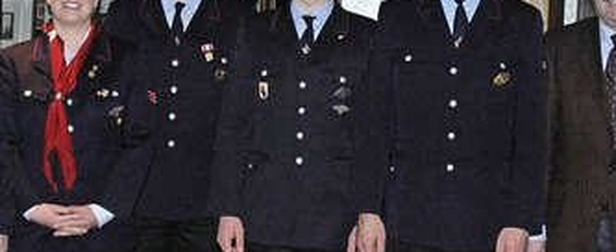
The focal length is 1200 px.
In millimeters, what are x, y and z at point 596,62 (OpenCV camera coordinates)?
(883, -196, 3691)

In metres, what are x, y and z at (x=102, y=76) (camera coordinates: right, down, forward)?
(-0.67, -0.16, 3.88)

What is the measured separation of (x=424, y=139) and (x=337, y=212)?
0.37m

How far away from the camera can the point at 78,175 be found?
12.6 ft

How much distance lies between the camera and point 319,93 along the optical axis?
3799mm

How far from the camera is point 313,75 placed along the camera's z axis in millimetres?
3815

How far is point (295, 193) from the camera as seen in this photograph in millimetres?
3792

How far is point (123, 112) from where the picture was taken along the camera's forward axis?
3.93m

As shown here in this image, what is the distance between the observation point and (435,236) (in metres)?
3.63

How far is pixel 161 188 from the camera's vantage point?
4.13 m

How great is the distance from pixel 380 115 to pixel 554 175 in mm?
584

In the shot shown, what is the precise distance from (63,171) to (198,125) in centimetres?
57

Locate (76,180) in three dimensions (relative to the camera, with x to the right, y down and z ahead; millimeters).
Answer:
(-746, 176, 3839)

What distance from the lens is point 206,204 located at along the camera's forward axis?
4.20 meters

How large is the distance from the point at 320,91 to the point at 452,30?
17.9 inches

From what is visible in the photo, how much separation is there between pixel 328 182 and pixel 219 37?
2.46ft

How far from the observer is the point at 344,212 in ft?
12.5

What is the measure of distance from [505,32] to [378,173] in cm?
58
